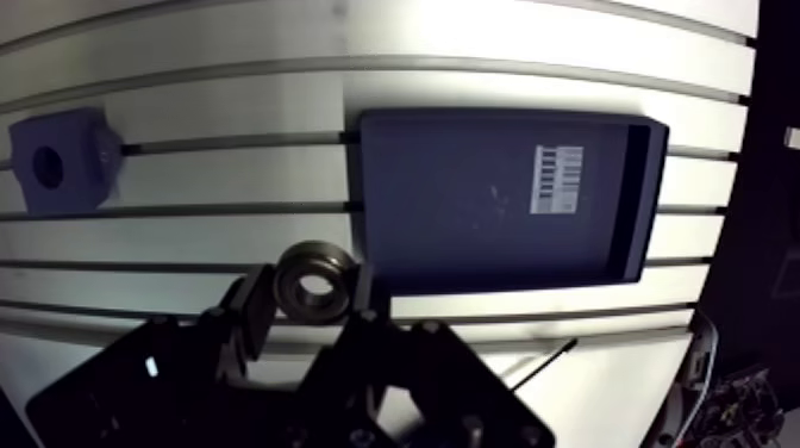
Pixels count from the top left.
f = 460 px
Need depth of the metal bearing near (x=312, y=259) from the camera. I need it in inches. 6.6
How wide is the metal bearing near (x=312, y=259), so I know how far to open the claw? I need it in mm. 28
